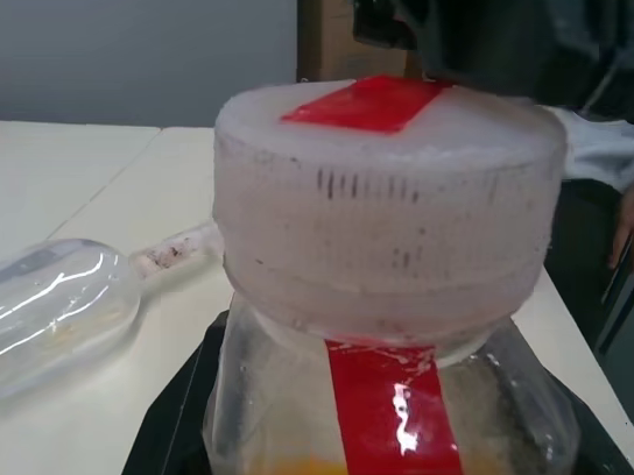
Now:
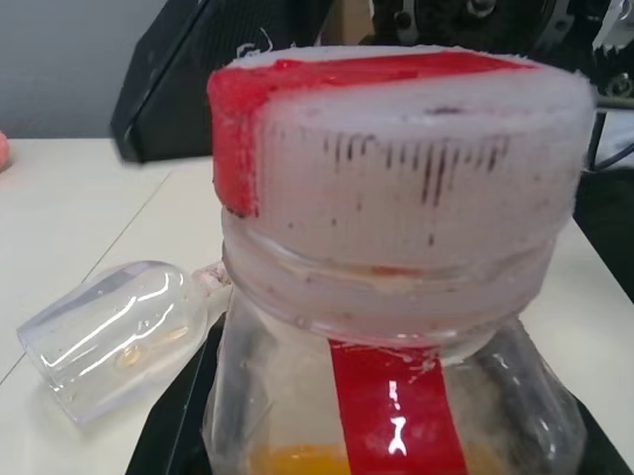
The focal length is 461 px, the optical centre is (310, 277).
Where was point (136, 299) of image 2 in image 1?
[64, 278]
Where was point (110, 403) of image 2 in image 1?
[33, 383]
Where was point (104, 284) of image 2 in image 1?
[32, 260]
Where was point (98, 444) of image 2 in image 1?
[16, 423]
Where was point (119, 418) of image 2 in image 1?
[42, 399]
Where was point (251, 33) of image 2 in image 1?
moved
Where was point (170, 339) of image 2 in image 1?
[100, 320]
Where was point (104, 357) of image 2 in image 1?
[26, 334]
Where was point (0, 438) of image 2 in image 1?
out of view
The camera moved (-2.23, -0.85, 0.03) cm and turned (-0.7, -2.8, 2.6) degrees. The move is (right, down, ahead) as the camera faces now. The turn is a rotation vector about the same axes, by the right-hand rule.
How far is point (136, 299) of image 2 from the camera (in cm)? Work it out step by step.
Match in image 1: (64, 278)
Lens distortion: small
Corrected for the turn = (64, 278) rotated by (0.7, 2.8, -2.6) degrees = (92, 283)
Shift in x = 92 − 136 = -44 px
Pixels from centre = 92 − 310 = -218 px
Depth = (focal length × move right − pixels from centre × move ahead) ÷ shift = (461 × (-2.23) − (-218) × 0.03) ÷ (-44) = (-1028.03 − (-6.54)) ÷ (-44) = -1021.49 ÷ (-44) = 23.2 cm
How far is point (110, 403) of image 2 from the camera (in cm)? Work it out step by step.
Match in image 1: (33, 383)
Lens distortion: small
Corrected for the turn = (33, 383) rotated by (0.7, 2.8, -2.6) degrees = (68, 386)
Shift in x = 68 − 110 = -42 px
Pixels from centre = 68 − 310 = -242 px
Depth = (focal length × move right − pixels from centre × move ahead) ÷ shift = (461 × (-2.23) − (-242) × 0.03) ÷ (-42) = (-1028.03 − (-7.26)) ÷ (-42) = -1020.77 ÷ (-42) = 24.3 cm
